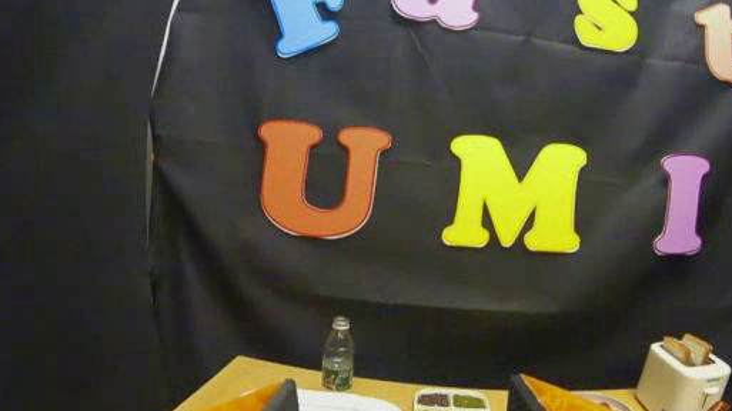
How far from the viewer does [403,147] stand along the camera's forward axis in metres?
1.01

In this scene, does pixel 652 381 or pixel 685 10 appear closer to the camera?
pixel 652 381

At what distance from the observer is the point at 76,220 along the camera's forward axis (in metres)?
0.82

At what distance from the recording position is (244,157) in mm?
1032

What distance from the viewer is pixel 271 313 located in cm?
101.9

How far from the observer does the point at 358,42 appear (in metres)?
1.01

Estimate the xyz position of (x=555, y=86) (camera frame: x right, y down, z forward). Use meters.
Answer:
(0.435, -0.314, 0.957)

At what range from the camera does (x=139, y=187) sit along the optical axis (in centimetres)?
98.4

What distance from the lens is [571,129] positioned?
3.178ft

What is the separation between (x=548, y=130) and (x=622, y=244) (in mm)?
356

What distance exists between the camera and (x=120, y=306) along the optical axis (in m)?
0.93

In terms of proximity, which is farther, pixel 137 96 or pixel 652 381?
pixel 137 96

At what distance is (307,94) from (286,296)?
1.728 feet

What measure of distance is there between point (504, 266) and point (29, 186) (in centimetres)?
102.9

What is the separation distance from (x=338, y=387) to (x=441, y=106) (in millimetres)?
707

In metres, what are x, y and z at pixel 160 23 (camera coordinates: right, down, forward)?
(-0.518, -0.494, 0.956)

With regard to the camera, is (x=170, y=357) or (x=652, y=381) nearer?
(x=652, y=381)

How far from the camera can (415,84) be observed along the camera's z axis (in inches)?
39.57

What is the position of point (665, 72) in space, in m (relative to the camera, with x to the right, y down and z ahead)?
(0.749, -0.383, 0.924)

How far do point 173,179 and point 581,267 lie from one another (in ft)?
3.24

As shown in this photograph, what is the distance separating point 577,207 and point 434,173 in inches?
13.76
